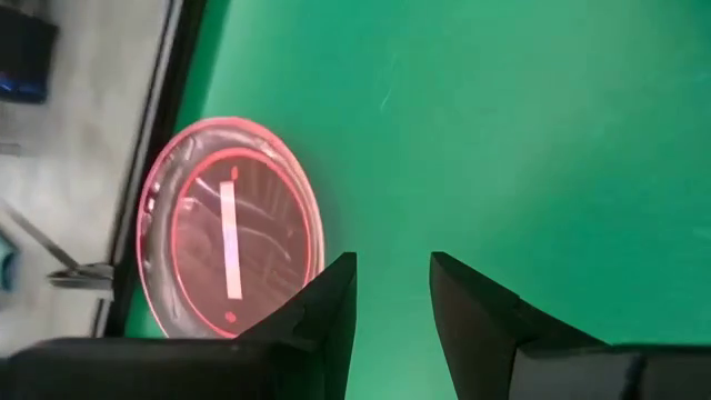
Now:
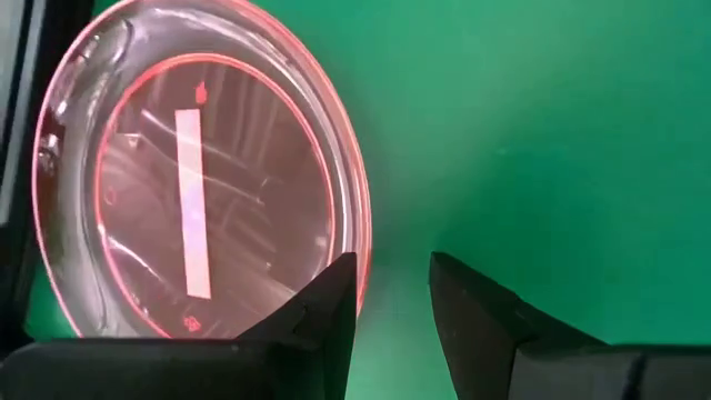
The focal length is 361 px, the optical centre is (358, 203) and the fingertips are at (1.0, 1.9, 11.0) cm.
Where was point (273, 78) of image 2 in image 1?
[269, 164]
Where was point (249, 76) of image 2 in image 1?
[260, 162]
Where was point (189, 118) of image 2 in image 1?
[228, 186]
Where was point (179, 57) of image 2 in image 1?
[220, 154]
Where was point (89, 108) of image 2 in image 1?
[171, 185]
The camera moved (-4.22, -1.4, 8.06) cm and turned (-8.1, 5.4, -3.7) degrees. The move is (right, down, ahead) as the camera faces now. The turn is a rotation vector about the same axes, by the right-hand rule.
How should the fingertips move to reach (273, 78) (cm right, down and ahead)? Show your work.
Match in image 1: (269, 164)
Lens distortion: small
Corrected for the turn = (269, 164) rotated by (8.1, -5.4, 3.7) degrees = (233, 102)
Parallax in x = 233 − 273 = -40 px
Pixels from centre = 233 − 358 = -125 px
Depth = (focal length × move right − pixels from centre × move ahead) / parallax = (361 × (-4.22) − (-125) × 8.06) / (-40) = (-1523.42 − (-1007.5)) / (-40) = -515.92 / (-40) = 12.9 cm
Right of the camera = (x − centre x) × depth / focal length = (273 − 358) × 12.9 / 361 = -3.0 cm
Down from the camera = (y − centre y) × depth / focal length = (78 − 203) × 12.9 / 361 = -4.5 cm
Offset = (right, down, depth) − fingertips = (-3.0, -4.5, 12.9) − (1.0, 1.9, 11.0) = (-4.0, -6.4, 1.9) cm
Would closing now pinch that exact spot? no
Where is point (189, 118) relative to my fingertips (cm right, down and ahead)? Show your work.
Match in image 1: (228, 186)
Lens distortion: small
Corrected for the turn = (228, 186) rotated by (8.1, -5.4, 3.7) degrees = (188, 122)
Parallax in y = 122 − 118 = 4 px, too small to triangulate
Depth ≈ 14.1 cm
Right of the camera = (x − centre x) × depth / focal length = (189 − 358) × 14.1 / 361 = -6.6 cm
Down from the camera = (y − centre y) × depth / focal length = (118 − 203) × 14.1 / 361 = -3.3 cm
Offset = (right, down, depth) − fingertips = (-6.6, -3.3, 14.1) − (1.0, 1.9, 11.0) = (-7.6, -5.2, 3.1) cm
Would closing now pinch that exact spot? no
